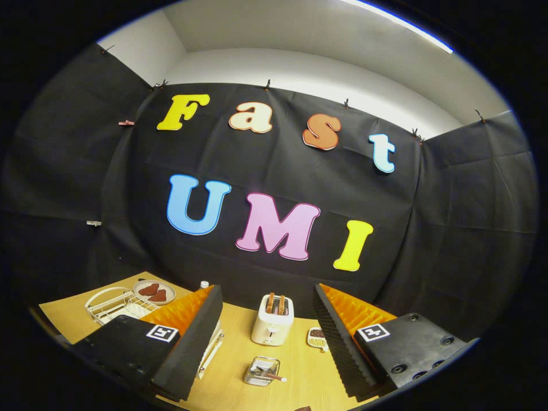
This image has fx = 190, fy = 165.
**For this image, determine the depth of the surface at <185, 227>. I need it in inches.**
around 32.2in

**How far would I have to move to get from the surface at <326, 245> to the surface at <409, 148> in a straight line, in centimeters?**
around 85.9cm

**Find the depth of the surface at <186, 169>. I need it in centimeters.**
around 84.2cm

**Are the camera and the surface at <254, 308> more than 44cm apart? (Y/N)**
Y

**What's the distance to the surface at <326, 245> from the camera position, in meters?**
around 0.832m

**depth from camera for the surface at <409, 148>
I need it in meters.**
around 0.882m

